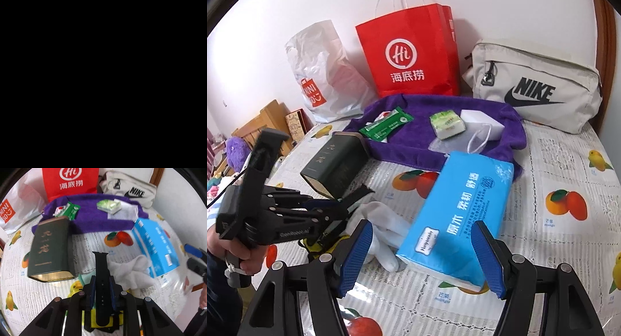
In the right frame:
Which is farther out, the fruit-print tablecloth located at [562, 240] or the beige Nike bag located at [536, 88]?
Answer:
The beige Nike bag.
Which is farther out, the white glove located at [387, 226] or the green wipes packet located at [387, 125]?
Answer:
The green wipes packet.
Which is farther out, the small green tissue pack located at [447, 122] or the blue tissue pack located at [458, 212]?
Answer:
The small green tissue pack.
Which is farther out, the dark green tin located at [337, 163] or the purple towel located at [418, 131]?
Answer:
The purple towel.
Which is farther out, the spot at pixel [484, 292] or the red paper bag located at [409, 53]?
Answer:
The red paper bag located at [409, 53].
